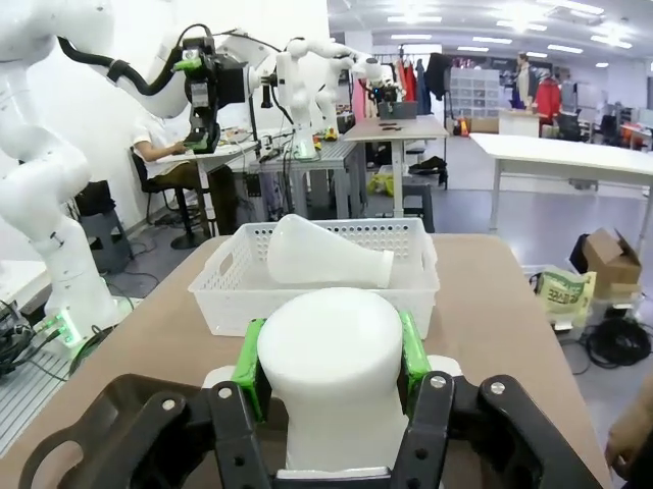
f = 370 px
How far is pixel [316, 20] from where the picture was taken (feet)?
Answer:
11.2 feet.
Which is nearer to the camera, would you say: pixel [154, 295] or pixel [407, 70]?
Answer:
Pixel [154, 295].
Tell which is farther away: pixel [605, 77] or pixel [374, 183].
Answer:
Pixel [605, 77].
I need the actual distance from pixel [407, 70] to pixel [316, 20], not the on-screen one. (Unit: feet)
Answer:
3.7 feet.
